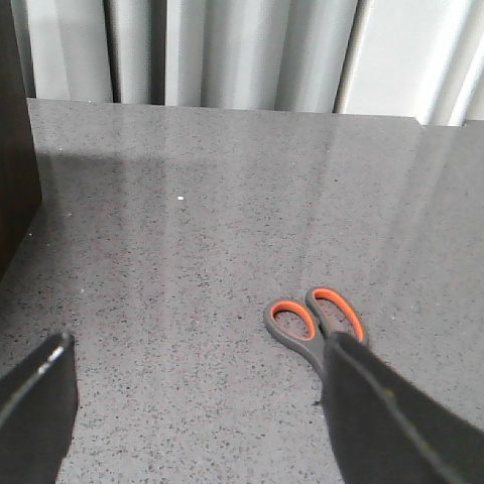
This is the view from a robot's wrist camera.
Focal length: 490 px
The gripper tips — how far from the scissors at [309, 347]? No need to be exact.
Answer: 11 in
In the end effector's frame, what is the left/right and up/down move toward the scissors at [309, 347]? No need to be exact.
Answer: right: 3 in and down: 6 in
